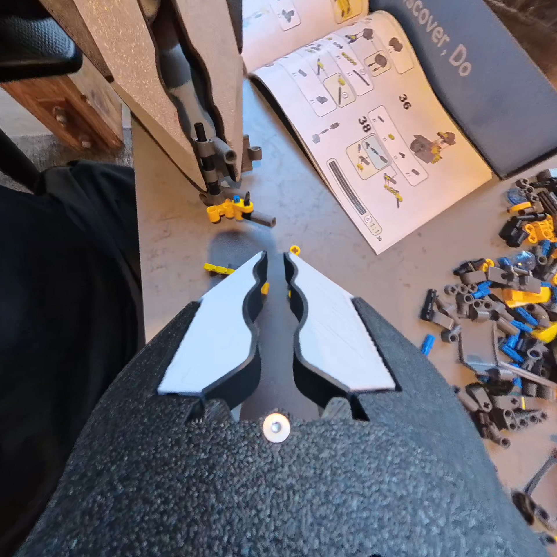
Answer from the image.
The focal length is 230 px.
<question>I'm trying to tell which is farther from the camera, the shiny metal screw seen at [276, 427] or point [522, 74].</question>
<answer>Probably point [522, 74].</answer>
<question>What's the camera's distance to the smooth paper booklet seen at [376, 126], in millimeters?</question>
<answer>Its depth is about 190 mm.</answer>
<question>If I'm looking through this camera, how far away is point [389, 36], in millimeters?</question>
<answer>Maybe 192 mm.</answer>
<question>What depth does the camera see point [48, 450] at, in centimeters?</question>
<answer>16.7 cm.</answer>
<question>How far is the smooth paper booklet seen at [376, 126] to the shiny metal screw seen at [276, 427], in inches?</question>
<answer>That's roughly 8.8 in.</answer>
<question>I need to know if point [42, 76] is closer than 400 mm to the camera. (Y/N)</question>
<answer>Y</answer>
